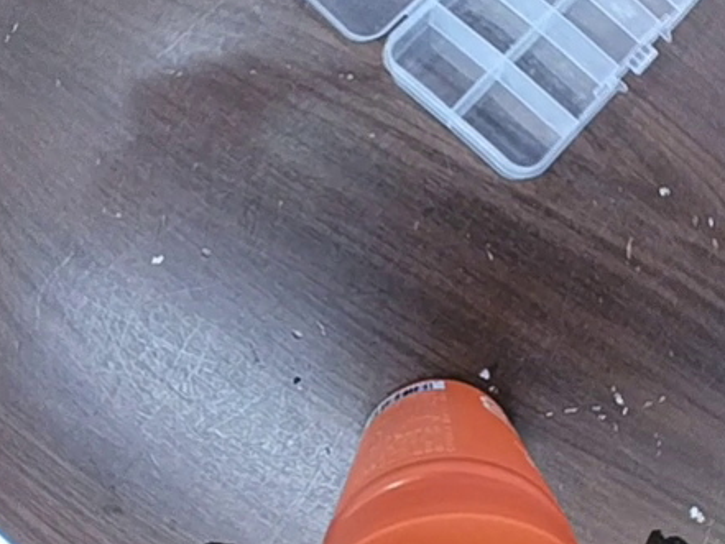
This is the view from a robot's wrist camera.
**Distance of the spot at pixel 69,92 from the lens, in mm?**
198

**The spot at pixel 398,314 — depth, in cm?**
18.4

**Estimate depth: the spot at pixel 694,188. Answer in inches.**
6.8

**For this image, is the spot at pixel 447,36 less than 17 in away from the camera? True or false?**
true

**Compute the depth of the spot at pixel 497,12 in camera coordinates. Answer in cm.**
17.8

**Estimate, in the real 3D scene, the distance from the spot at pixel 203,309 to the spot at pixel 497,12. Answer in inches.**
5.8

